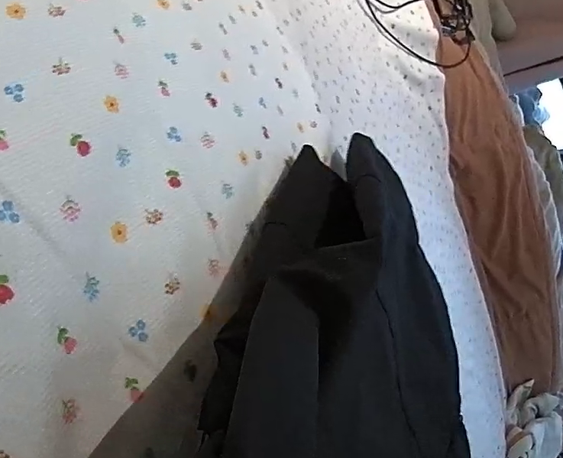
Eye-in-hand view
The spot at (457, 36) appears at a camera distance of 73.0cm.
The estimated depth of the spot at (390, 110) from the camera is 55.8cm.
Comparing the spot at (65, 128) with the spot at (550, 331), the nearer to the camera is the spot at (65, 128).
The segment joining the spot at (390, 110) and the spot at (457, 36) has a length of 31.1cm.
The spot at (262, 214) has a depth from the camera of 21.4cm.
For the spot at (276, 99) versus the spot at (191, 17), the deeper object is the spot at (276, 99).
